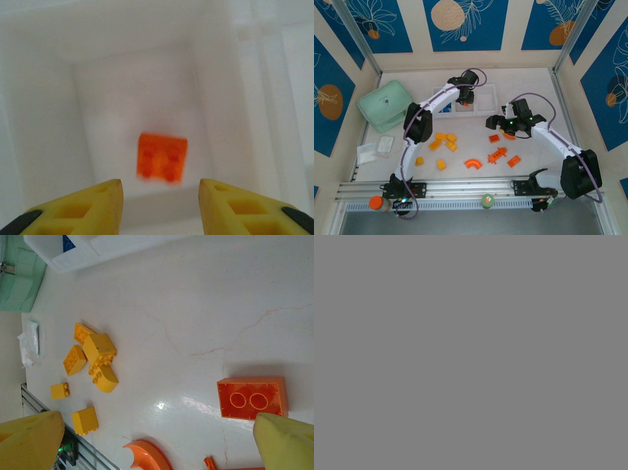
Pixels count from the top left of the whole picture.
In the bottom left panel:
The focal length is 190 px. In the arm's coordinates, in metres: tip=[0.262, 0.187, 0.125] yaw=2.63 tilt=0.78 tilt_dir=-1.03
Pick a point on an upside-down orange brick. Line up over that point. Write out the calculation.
Upside-down orange brick: at (252, 397)
Spot straight below the gripper: (229, 383)
Gap right in the image: about 0.019 m
Gap up in the image: about -0.008 m
Image right, in the arm's axes = (cos(yaw), sin(yaw)) = (cos(2.63), sin(2.63)) = (-0.872, 0.490)
Image up, in the arm's axes = (-sin(yaw), cos(yaw)) = (-0.490, -0.872)
Move = gap right * image right + gap up * image up = 0.019 * (-0.872, 0.490) + (-0.008) * (-0.490, -0.872) = (-0.013, 0.016) m
Target = tip + move = (0.262, 0.187) + (-0.013, 0.016) = (0.249, 0.203) m
Length of the move = sqrt((-0.013)^2 + 0.016^2) = 0.021 m
Lined up before the move (within 0.02 m)? 0.021 >= 0.02, so no
